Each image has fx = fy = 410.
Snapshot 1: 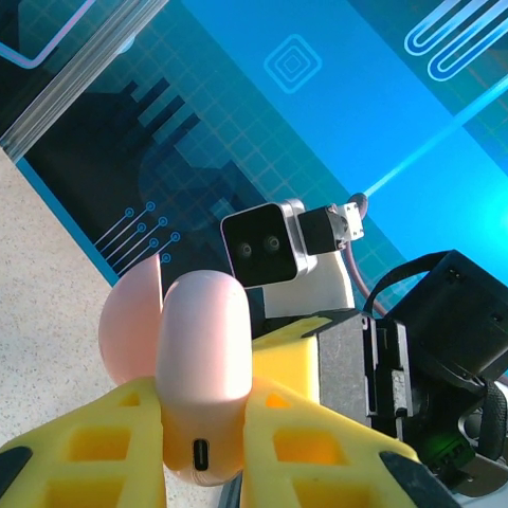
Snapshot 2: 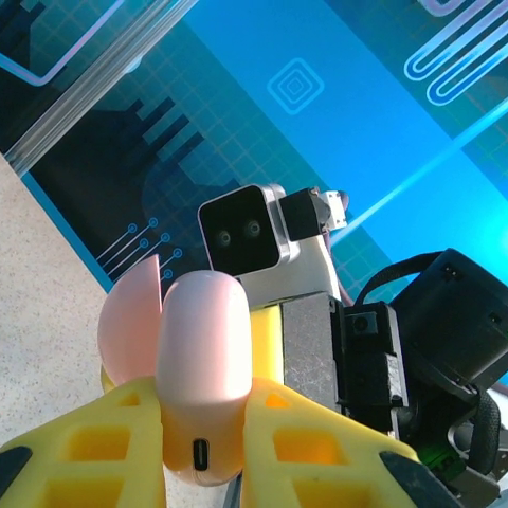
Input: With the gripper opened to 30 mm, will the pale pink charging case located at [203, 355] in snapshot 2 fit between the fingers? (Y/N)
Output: Y
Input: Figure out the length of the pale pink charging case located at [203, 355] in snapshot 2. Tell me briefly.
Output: It measures roughly 44 mm.
